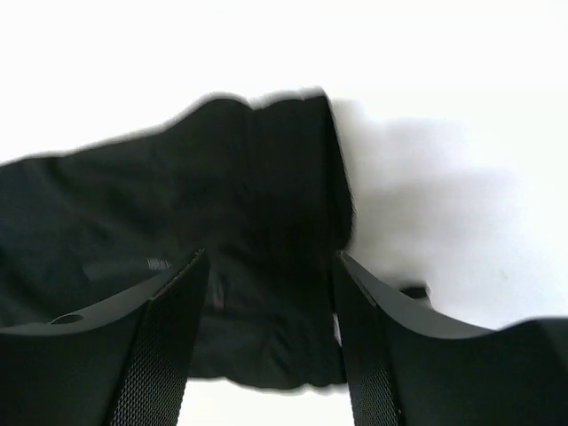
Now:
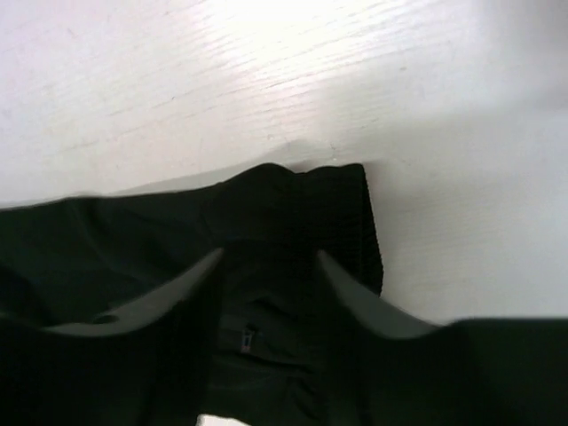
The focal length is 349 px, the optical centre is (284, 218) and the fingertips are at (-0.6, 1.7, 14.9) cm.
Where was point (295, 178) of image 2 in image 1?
[254, 117]
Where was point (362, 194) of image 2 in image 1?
[327, 132]
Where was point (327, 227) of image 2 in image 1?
[293, 170]
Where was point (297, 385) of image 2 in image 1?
[273, 337]
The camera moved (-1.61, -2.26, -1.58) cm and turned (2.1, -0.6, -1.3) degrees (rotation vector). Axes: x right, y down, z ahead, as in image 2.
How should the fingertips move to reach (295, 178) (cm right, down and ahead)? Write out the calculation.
Same point in image 1: (254, 117)
Lens distortion: small
Corrected for the turn = (254, 117) rotated by (-2.1, 0.6, 1.3) degrees = (260, 130)
Shift in y = 130 - 178 = -48 px
Pixels from centre = 130 - 218 = -88 px
Depth = (focal length · move down - pixels from centre · move ahead) / shift = (349 · (-2.26) - (-88) · (-1.58)) / (-48) = (-788.74 - 139.04) / (-48) = -927.78 / (-48) = 19.3 cm
Right of the camera = (x - centre x) · depth / focal length = (295 - 284) · 19.3 / 349 = 0.6 cm
Down from the camera = (y - centre y) · depth / focal length = (178 - 218) · 19.3 / 349 = -2.2 cm
From the fingertips = (right, down, depth) - fingertips = (0.6, -2.2, 19.3) - (-0.6, 1.7, 14.9) = (1.2, -3.9, 4.4) cm
Would closing now pinch that exact spot? no
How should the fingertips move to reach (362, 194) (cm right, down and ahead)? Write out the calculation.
Same point in image 1: (327, 132)
Lens distortion: small
Corrected for the turn = (327, 132) rotated by (-2.1, 0.6, 1.3) degrees = (332, 146)
Shift in y = 146 - 194 = -48 px
Pixels from centre = 146 - 218 = -72 px
Depth = (focal length · move down - pixels from centre · move ahead) / shift = (349 · (-2.26) - (-72) · (-1.58)) / (-48) = (-788.74 - 113.76) / (-48) = -902.5 / (-48) = 18.8 cm
Right of the camera = (x - centre x) · depth / focal length = (362 - 284) · 18.8 / 349 = 4.2 cm
Down from the camera = (y - centre y) · depth / focal length = (194 - 218) · 18.8 / 349 = -1.3 cm
From the fingertips = (right, down, depth) - fingertips = (4.2, -1.3, 18.8) - (-0.6, 1.7, 14.9) = (4.8, -3.0, 3.9) cm
Would closing now pinch that exact spot? no
